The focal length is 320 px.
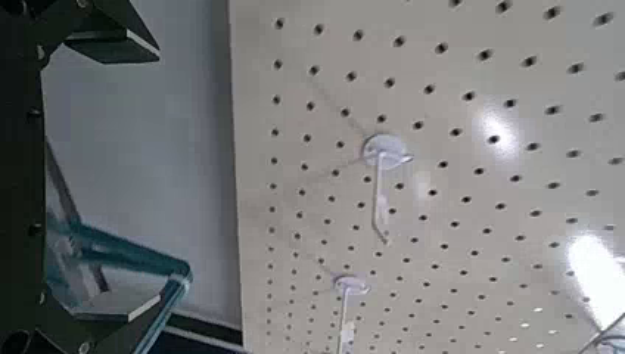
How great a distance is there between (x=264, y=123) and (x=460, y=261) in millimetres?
230

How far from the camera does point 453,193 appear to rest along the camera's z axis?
0.274 m

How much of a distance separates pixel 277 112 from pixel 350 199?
103 mm

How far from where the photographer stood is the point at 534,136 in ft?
0.771

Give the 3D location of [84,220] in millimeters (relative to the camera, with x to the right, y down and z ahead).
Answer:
(-331, 57, 457)

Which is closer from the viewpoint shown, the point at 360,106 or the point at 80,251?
the point at 360,106

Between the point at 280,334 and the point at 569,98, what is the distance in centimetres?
42.4

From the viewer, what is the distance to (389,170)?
27.5 cm

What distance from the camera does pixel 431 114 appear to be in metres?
0.242

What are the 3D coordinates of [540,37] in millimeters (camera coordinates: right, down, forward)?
(144, -91, 202)

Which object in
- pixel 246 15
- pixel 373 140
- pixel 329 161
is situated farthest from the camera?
pixel 329 161

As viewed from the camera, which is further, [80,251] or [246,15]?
[80,251]

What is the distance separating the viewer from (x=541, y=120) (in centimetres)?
22.8

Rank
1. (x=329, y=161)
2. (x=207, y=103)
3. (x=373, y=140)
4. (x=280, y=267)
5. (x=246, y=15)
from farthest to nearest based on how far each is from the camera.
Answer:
(x=280, y=267), (x=207, y=103), (x=329, y=161), (x=373, y=140), (x=246, y=15)

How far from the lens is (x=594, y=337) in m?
0.332

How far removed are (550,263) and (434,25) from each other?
0.790ft

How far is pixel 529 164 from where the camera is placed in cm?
24.7

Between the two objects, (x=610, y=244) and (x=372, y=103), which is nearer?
(x=372, y=103)

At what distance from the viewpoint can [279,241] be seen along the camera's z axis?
35.0cm

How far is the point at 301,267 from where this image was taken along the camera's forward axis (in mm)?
366

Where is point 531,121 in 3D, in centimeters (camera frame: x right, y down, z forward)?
(15.7, -4.3, 23.0)

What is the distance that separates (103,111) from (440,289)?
0.408m

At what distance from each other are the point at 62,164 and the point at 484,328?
1.794ft
